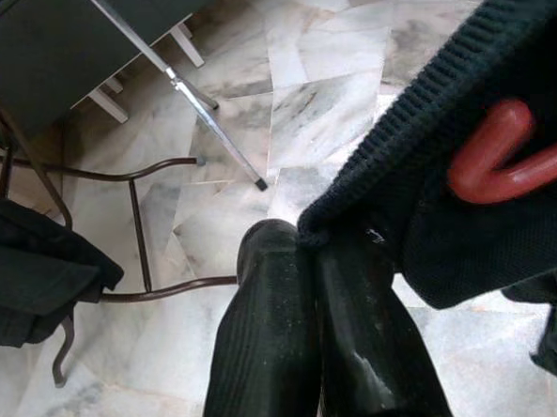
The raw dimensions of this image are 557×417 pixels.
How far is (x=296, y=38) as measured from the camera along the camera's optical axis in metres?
1.19

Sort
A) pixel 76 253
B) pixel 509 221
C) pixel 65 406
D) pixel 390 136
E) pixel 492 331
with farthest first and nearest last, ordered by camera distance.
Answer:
1. pixel 65 406
2. pixel 492 331
3. pixel 76 253
4. pixel 509 221
5. pixel 390 136

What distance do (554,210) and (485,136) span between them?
2.9 centimetres

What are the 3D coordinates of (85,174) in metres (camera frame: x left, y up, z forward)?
(0.496, 0.086, 0.964)

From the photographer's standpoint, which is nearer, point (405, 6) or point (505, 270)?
point (505, 270)

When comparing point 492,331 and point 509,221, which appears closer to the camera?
point 509,221

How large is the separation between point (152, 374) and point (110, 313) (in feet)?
0.75

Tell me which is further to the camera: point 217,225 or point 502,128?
point 217,225

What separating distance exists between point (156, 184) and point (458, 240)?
1138 millimetres

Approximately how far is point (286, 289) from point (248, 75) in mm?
1232

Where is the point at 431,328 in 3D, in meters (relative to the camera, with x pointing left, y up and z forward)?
(-0.273, -0.215, 0.666)

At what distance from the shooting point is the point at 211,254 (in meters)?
0.93

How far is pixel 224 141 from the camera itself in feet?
2.99

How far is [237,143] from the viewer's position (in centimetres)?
108.8

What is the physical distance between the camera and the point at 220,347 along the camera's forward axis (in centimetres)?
6.0

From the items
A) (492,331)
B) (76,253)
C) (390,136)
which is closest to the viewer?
(390,136)

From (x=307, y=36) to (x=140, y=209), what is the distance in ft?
2.41

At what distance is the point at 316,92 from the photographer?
1046 millimetres

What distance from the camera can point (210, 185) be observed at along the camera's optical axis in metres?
1.05

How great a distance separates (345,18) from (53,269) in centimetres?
107.0

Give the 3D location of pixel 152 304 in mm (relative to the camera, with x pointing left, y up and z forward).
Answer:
(313, -241, 931)

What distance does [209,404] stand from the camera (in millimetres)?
57

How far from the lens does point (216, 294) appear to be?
87.0 cm
